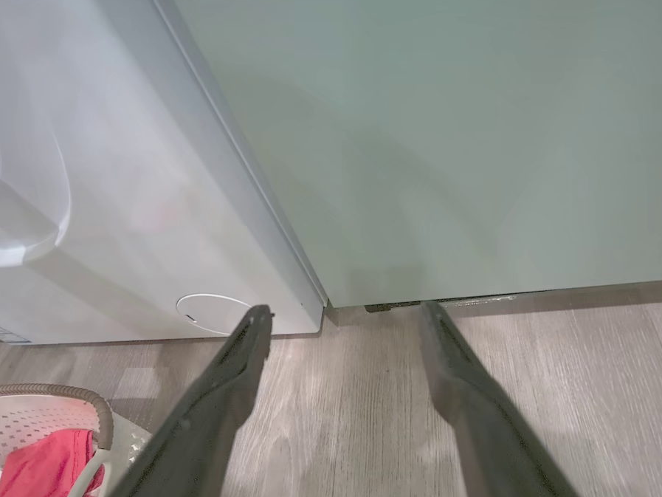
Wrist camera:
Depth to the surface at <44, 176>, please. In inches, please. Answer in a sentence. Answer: The surface at <44, 176> sits 12.2 in from the camera.
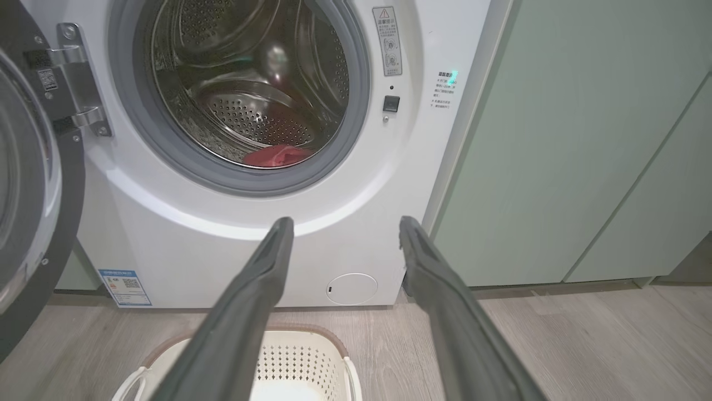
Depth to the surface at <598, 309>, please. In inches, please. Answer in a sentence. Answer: The surface at <598, 309> sits 29.1 in from the camera.
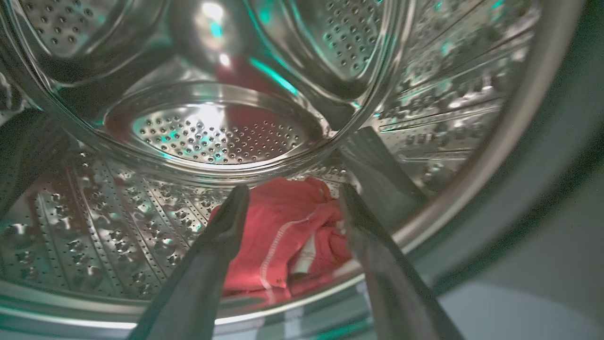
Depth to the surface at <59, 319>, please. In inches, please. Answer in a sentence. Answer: The surface at <59, 319> sits 5.8 in from the camera.
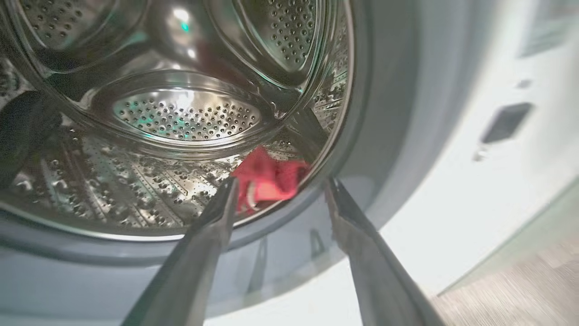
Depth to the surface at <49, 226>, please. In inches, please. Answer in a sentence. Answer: The surface at <49, 226> sits 8.1 in from the camera.
